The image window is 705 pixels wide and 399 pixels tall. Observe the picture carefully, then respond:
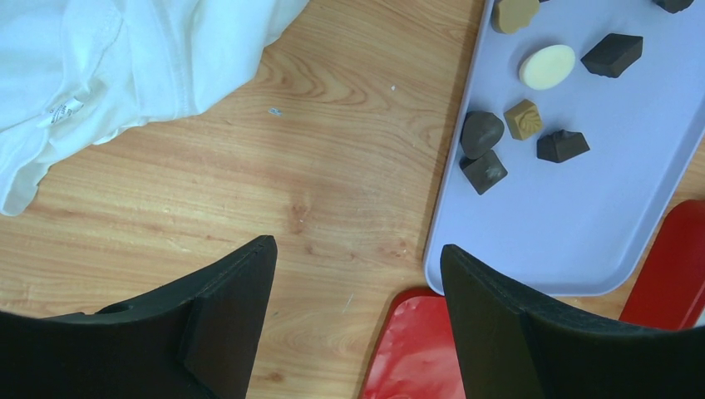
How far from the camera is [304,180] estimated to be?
26.5 cm

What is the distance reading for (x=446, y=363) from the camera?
369 millimetres

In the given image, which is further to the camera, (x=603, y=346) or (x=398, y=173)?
(x=398, y=173)

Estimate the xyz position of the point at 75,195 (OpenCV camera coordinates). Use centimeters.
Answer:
(-19.2, -0.5, 23.9)

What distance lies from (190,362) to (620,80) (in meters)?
0.339

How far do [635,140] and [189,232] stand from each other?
370 mm

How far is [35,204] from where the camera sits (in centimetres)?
23.7

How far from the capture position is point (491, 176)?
264mm

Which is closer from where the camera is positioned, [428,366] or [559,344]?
[559,344]

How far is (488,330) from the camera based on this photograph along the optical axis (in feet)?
0.307

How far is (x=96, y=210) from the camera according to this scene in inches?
9.67

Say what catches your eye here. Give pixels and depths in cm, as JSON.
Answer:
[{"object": "tray", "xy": [582, 233], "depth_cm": 33.3}]

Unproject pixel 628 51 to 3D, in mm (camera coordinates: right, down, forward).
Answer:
(183, -103, 240)

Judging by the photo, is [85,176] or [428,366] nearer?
[85,176]

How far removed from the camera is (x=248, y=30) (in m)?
0.171

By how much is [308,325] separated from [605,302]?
316mm

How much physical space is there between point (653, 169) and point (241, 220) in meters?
0.357

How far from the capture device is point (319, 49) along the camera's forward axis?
231mm
